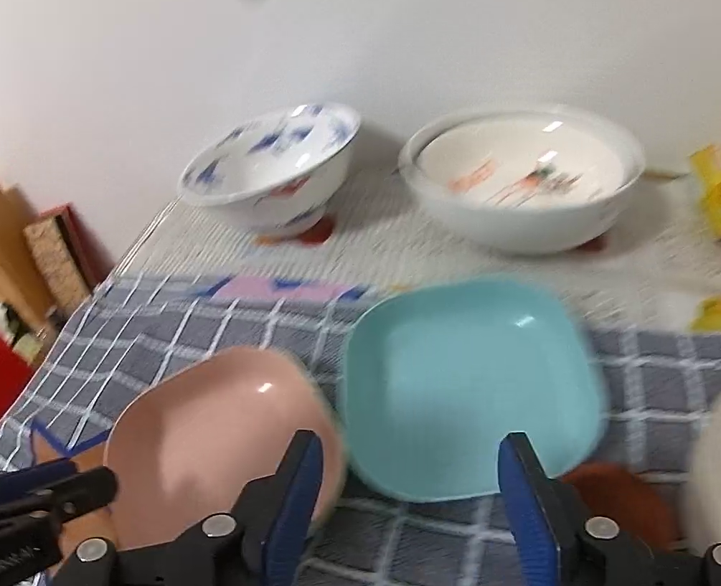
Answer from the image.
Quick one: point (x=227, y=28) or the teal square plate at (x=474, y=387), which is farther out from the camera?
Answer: point (x=227, y=28)
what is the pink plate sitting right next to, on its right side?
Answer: the teal plate
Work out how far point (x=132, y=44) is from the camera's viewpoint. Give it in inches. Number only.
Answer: 17.8
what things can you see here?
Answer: pink plate, teal plate, two white bowls, checked cloth, gripper fingers
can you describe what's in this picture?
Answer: a robot gripper is reaching over a table with a checked cloth, where two colored plates sit in front of two patterned white bowls.
